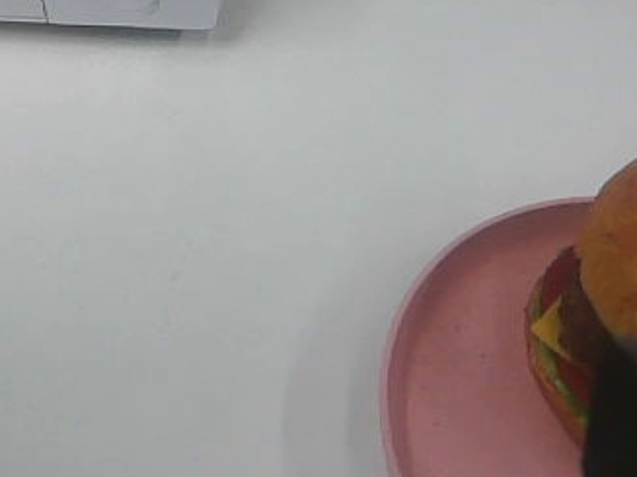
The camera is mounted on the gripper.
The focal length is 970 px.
hand lateral shift for the pink plate at <460, 433>: Right by 0.068 m.
the pink plate at <460, 433> depth along approach from the jaw tips: 0.208 m.
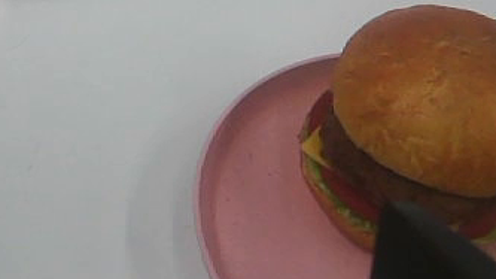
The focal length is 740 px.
hand lateral shift for the pink plate at <268, 252>: Right by 0.062 m.
the pink plate at <268, 252> depth along approach from the jaw tips: 0.204 m.
